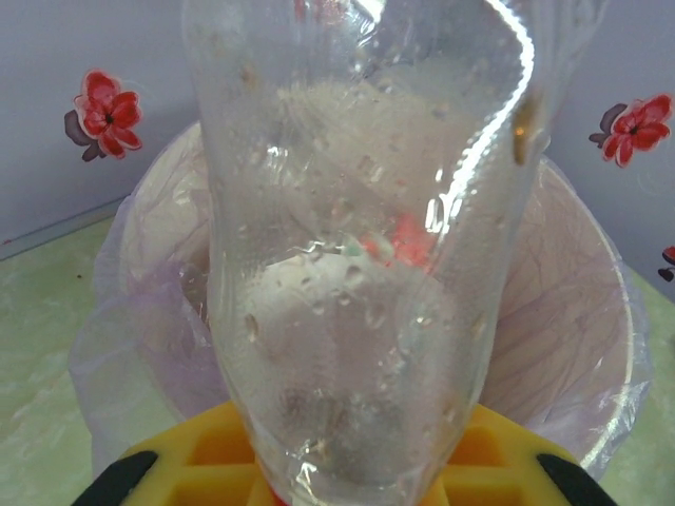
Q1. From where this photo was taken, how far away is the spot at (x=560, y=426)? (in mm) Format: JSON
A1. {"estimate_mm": 188}

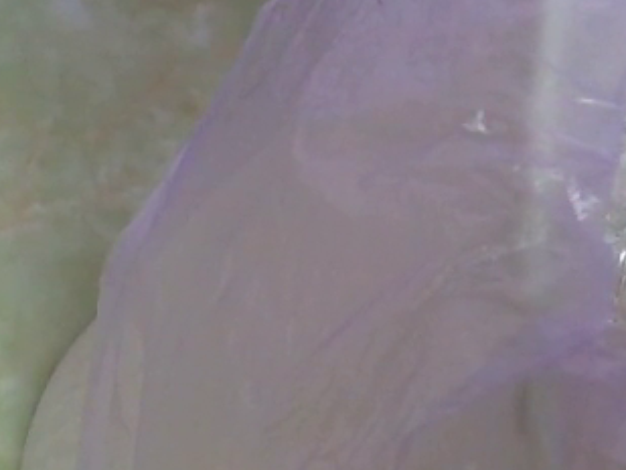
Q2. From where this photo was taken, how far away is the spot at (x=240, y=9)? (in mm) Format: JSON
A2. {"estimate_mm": 439}

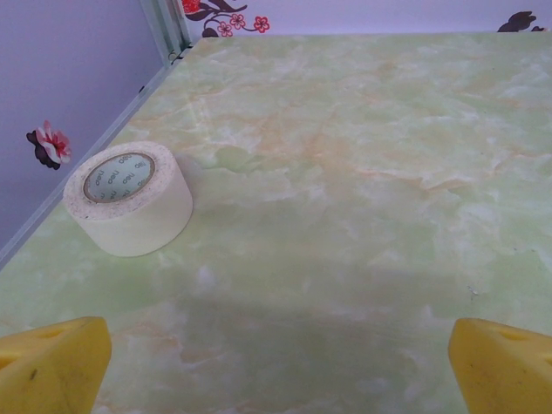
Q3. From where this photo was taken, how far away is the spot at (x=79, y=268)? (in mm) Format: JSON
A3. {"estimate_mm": 204}

